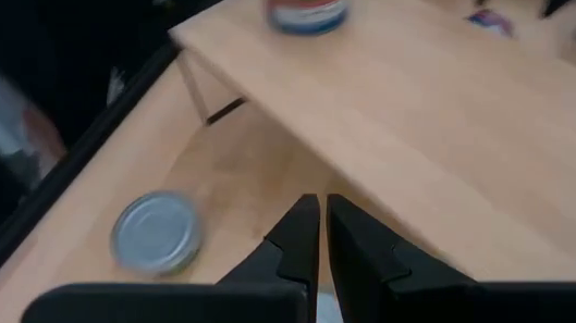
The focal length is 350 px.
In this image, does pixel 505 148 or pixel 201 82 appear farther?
pixel 201 82

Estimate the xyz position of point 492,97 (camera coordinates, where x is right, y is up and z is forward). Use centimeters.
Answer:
(15.2, 4.8, 26.0)

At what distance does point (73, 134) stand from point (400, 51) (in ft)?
4.708

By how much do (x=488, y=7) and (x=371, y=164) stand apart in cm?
48.9

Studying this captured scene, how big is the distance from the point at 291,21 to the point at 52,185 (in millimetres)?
349

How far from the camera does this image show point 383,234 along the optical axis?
3.04 inches

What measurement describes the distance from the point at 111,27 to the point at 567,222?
188.2 centimetres

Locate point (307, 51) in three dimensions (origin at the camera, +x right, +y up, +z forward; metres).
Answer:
(0.017, 0.098, 0.312)

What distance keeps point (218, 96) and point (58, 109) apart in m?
1.099

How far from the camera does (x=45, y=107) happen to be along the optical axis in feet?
4.010

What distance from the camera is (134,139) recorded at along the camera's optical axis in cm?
47.7

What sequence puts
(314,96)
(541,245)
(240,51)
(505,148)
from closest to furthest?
(541,245) < (505,148) < (314,96) < (240,51)

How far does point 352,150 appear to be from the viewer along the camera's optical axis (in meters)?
0.247

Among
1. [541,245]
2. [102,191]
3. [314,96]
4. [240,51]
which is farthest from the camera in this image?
[102,191]

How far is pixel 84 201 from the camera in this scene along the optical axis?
42.7 cm

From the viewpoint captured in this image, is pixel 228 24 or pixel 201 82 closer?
pixel 228 24

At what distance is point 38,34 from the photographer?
1.232 metres

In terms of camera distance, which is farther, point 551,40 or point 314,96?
point 551,40

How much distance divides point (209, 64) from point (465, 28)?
9.06 inches

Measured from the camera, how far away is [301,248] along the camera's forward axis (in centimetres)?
7.1

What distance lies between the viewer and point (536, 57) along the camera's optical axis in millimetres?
278

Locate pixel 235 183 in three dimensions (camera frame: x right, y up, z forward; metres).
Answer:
(-0.062, -0.026, 0.422)

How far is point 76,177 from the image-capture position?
0.449 m
